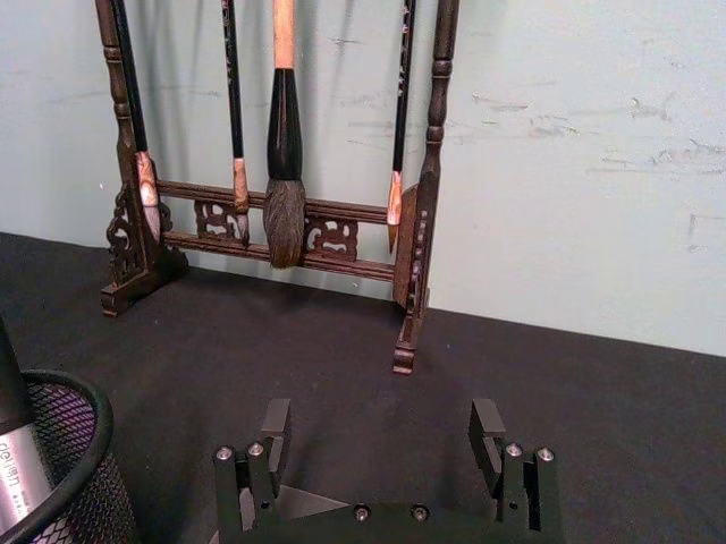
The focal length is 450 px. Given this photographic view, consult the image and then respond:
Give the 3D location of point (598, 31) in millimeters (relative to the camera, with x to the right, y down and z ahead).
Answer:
(157, -159, 291)

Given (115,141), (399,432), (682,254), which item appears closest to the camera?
(399,432)

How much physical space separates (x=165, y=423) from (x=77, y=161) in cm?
34.1

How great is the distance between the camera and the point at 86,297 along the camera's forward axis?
404mm

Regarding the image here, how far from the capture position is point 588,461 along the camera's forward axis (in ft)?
0.832

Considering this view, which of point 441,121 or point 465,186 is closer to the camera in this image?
point 441,121

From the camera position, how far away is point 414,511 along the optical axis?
10.5 centimetres

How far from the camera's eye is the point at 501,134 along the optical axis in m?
0.334

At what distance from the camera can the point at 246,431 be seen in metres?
0.267

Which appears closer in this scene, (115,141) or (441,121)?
(441,121)

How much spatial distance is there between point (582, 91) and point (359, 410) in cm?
26.5

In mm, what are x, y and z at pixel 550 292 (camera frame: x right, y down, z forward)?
(159, 17, 371)

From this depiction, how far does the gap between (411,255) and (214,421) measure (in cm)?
17.1

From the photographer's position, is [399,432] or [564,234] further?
[564,234]

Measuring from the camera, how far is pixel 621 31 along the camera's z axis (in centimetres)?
28.7

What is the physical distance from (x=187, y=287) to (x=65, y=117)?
22.1cm

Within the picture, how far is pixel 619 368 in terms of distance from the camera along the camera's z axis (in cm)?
33.2

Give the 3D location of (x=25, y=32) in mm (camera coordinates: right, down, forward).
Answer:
(-321, -231, 426)

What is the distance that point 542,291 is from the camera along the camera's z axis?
37.2cm

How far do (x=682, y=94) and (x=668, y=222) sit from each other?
0.088 meters

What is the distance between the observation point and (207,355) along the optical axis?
13.12 inches

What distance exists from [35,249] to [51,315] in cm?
16.9

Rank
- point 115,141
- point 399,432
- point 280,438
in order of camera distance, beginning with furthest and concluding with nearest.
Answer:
1. point 115,141
2. point 399,432
3. point 280,438
